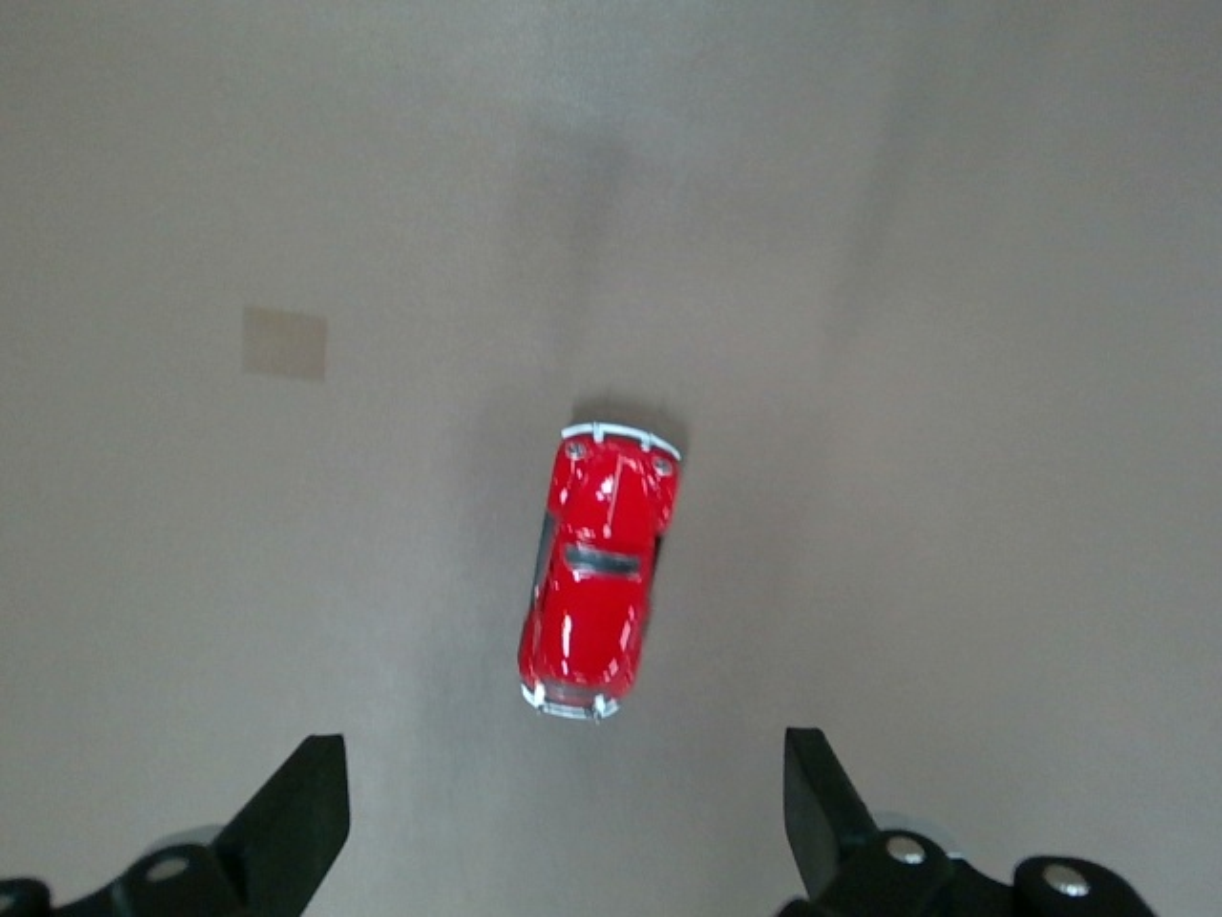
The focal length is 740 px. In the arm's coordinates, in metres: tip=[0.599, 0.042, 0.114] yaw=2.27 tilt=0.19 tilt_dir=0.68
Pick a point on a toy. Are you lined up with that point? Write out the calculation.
Toy: pixel (600, 572)
Where the gripper would land: (587, 568)
Gap right in the image ≈ 0.004 m
Gap up in the image ≈ -0.001 m
Image right, in the arm's axes = (cos(yaw), sin(yaw)) = (cos(2.27), sin(2.27)) = (-0.644, 0.765)
Image up, in the arm's axes = (-sin(yaw), cos(yaw)) = (-0.765, -0.644)
Move = gap right × image right + gap up × image up = 0.004 × (-0.644, 0.765) + (-0.001) × (-0.765, -0.644) = (-0.002, 0.004) m
Goal = tip + move = (0.599, 0.042) + (-0.002, 0.004) = (0.597, 0.046) m
Distance to move = √((-0.002)² + 0.004²) = 0.004 m
Lined up (within 0.02 m)? 0.004 < 0.02, so yes
